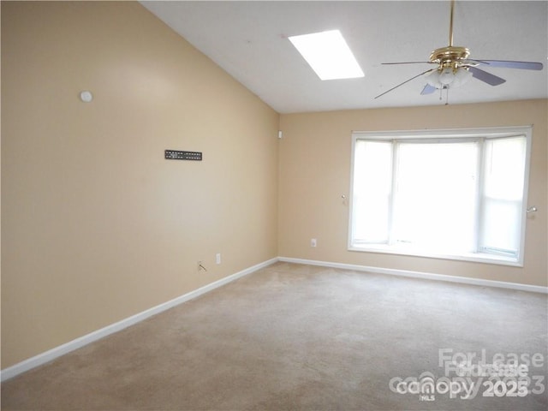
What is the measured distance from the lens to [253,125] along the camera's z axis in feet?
15.8

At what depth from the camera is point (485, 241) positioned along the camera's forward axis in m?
4.75

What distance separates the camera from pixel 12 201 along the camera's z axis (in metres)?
2.23

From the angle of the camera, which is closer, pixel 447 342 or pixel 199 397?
pixel 199 397

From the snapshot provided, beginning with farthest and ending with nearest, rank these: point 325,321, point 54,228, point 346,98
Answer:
1. point 346,98
2. point 325,321
3. point 54,228

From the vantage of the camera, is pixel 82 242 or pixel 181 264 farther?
pixel 181 264

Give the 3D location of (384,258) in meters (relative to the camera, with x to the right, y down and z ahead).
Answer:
(1.58, 0.76, 4.98)

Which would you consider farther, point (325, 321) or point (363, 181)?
point (363, 181)

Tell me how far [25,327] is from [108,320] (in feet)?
2.17

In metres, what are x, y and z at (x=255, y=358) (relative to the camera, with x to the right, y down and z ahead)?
(-0.14, 1.13, 2.57)

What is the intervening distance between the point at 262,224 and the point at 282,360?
2.78 m

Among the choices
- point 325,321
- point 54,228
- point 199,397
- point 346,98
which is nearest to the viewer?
point 199,397

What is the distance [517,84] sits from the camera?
379 centimetres

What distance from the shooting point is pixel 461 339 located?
115 inches

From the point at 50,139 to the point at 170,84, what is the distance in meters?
1.38

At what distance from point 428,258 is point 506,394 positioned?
2.67m

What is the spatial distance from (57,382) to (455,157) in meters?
5.06

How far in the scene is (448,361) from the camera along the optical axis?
8.37 ft

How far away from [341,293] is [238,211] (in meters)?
1.66

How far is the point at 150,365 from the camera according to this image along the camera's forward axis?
2453 millimetres

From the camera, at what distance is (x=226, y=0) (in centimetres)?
291

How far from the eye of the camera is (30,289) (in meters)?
2.36

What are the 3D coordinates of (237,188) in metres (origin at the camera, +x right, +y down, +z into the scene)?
(-0.48, -0.22, 4.56)
